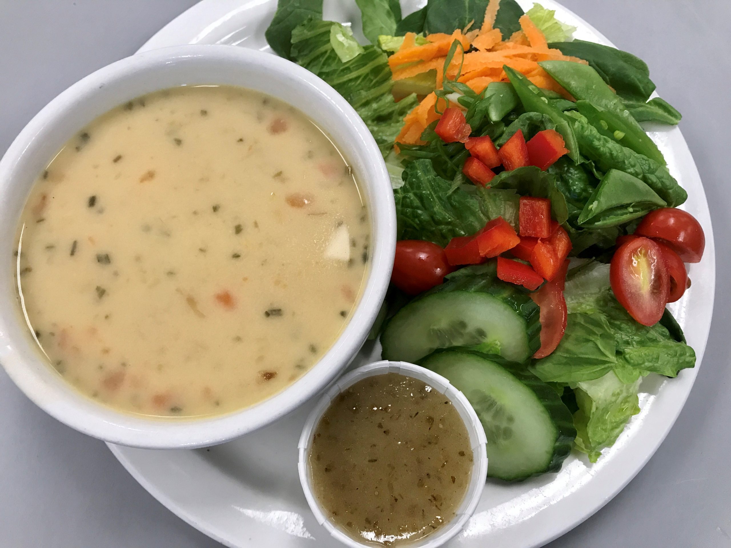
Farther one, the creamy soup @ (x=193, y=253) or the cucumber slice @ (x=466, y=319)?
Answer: the cucumber slice
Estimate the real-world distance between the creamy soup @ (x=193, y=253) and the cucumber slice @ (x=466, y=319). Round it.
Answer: 0.10m
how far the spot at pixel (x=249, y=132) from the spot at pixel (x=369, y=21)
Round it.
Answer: 0.09m
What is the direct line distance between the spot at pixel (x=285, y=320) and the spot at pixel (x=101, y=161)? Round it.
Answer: 0.08m
